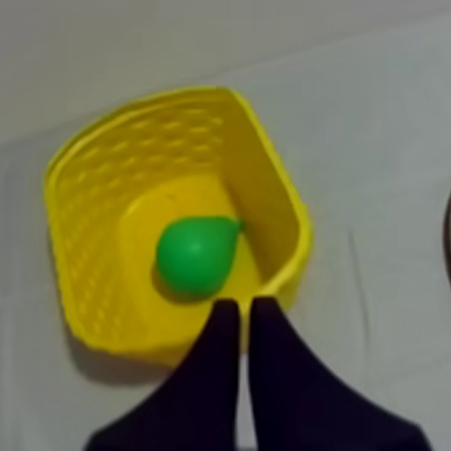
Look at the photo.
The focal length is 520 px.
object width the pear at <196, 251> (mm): 68
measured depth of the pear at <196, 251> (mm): 441
